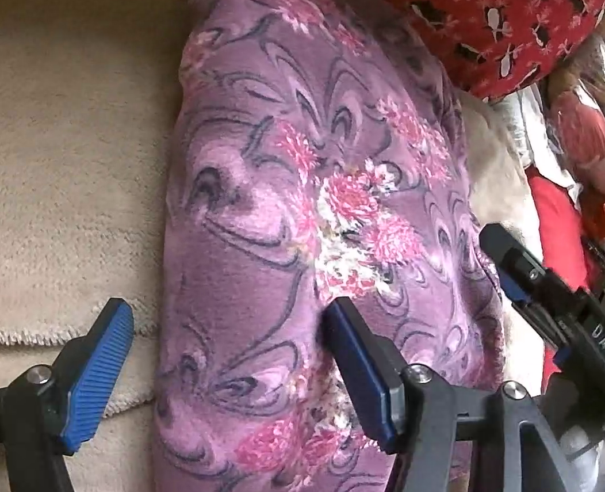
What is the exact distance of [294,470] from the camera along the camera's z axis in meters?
0.11

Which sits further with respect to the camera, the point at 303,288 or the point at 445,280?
the point at 445,280

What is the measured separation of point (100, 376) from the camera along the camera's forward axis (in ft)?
0.27

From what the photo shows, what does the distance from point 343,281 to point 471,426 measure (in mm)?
74

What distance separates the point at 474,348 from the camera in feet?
0.64

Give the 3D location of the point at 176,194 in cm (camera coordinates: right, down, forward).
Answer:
(-4.2, -1.7, 11.3)

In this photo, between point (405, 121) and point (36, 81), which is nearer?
point (36, 81)

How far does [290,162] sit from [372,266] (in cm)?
5.7

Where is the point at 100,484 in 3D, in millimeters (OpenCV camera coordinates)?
(-73, 99, 100)

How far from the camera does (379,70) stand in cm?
18.1

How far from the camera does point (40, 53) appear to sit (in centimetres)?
10.6

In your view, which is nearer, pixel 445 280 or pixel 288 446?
pixel 288 446

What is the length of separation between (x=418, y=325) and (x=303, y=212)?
8.2 centimetres

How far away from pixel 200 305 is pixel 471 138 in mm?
290

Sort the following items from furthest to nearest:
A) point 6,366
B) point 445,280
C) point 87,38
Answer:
point 445,280, point 87,38, point 6,366

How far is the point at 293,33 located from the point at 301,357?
129 mm

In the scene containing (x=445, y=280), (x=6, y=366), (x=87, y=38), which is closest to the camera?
(x=6, y=366)

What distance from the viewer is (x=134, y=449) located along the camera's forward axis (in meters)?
0.11

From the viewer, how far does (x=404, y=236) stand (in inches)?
6.34

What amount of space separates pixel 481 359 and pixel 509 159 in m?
0.25

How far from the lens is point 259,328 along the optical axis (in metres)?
0.10

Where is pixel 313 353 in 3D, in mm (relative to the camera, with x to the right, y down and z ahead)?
(4, 35, 112)

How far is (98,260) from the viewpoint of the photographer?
113 millimetres
